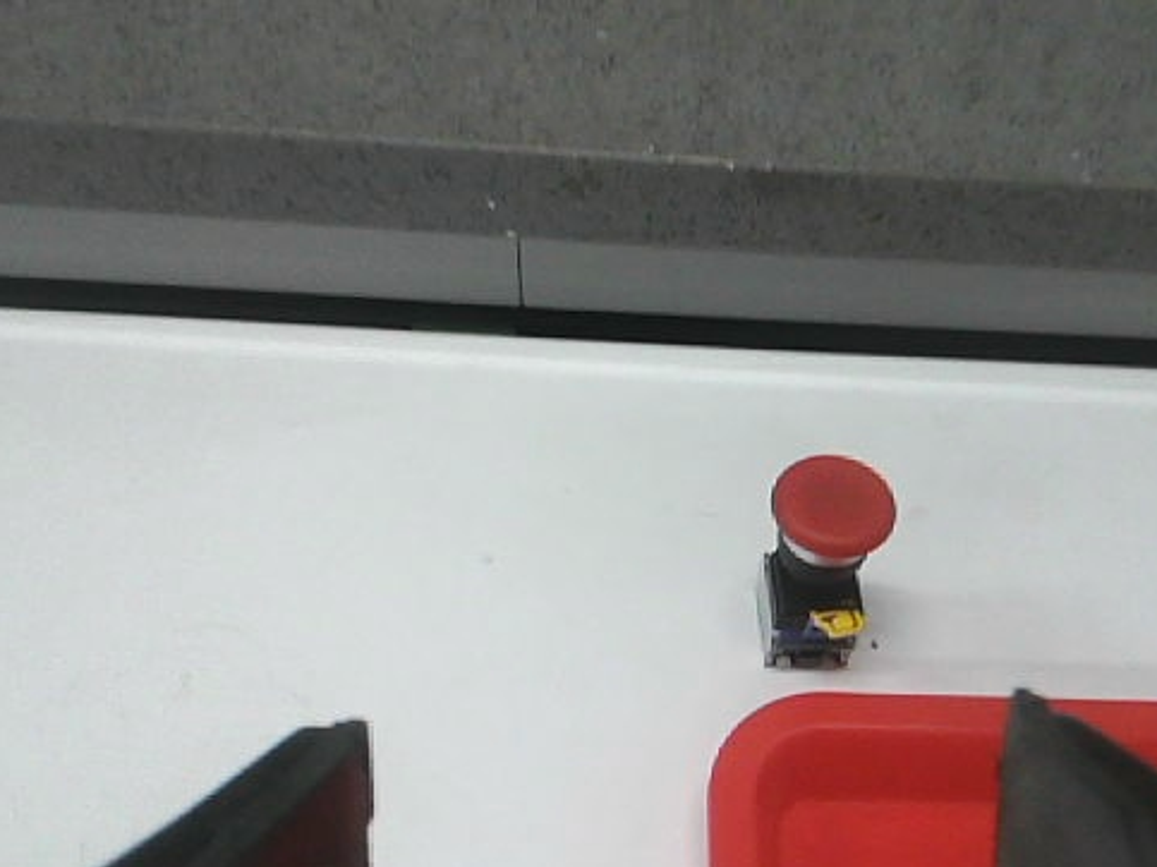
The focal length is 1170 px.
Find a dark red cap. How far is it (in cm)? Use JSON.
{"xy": [832, 504], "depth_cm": 35.8}
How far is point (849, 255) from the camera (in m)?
0.455
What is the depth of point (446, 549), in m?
0.431
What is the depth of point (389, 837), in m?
0.364
